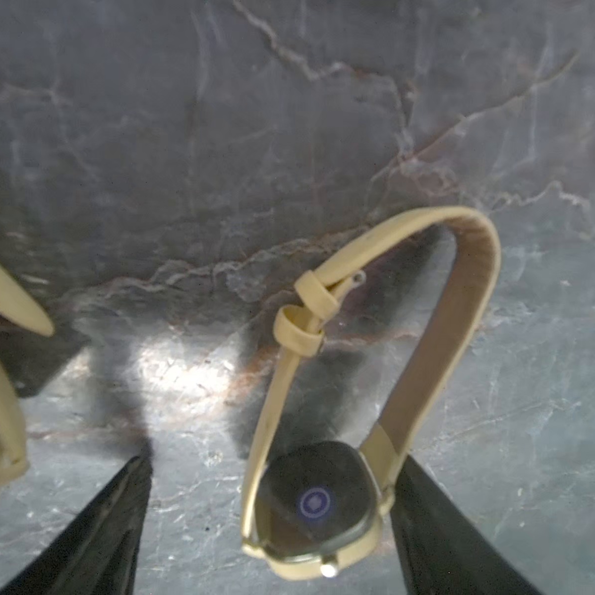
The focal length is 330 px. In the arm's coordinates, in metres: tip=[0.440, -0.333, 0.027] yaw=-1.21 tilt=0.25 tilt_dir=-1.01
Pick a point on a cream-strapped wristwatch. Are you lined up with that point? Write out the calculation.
Cream-strapped wristwatch: at (314, 506)
Spot straight below the gripper: (267, 476)
Gap right in the image: about 0.010 m
Gap up in the image: about -0.001 m
Image right, in the arm's axes = (cos(yaw), sin(yaw)) = (cos(-1.21), sin(-1.21)) = (0.353, -0.936)
Image up, in the arm's axes = (-sin(yaw), cos(yaw)) = (0.936, 0.353)
Move = gap right * image right + gap up * image up = 0.010 * (0.353, -0.936) + (-0.001) * (0.936, 0.353) = (0.003, -0.010) m
Target = tip + move = (0.440, -0.333) + (0.003, -0.010) = (0.443, -0.343) m
Length of the move = sqrt(0.003^2 + (-0.010)^2) = 0.010 m
Lined up (within 0.02 m)? 0.010 < 0.02, so yes
